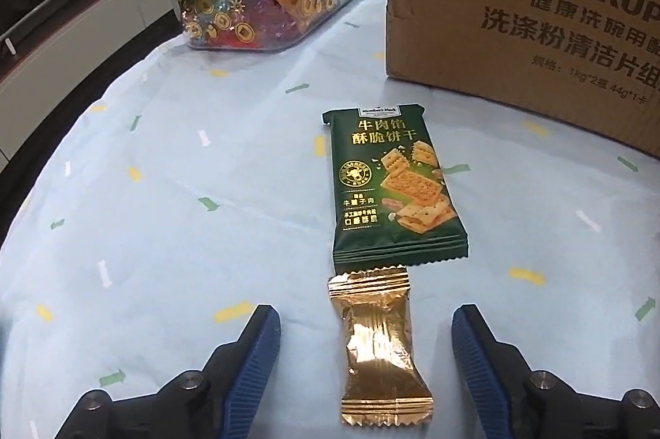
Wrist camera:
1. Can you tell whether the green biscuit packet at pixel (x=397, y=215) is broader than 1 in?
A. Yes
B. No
A.
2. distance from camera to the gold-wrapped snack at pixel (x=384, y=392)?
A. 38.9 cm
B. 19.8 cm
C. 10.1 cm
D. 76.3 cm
C.
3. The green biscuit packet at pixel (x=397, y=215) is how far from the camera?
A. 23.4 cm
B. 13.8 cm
B.
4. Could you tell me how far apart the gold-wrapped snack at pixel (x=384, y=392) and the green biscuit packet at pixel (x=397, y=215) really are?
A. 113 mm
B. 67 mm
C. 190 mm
B.
